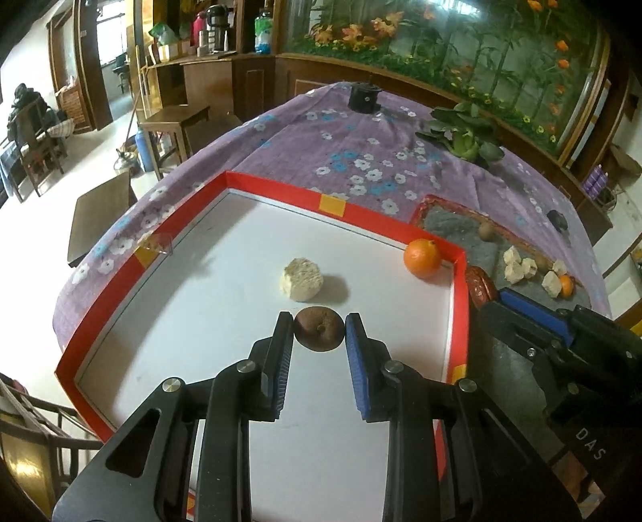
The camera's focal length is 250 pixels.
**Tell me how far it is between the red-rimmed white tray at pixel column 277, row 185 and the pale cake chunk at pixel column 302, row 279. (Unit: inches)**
about 4.4 inches

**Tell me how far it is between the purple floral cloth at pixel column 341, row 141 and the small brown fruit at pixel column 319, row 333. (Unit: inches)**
about 13.3 inches

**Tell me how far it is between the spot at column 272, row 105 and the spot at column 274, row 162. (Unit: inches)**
about 51.9 inches

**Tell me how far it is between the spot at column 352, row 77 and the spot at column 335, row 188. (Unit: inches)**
about 45.9 inches

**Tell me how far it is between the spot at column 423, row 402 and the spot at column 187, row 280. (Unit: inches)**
about 7.3 inches

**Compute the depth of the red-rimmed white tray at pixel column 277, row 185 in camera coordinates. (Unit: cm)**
about 23.5 centimeters

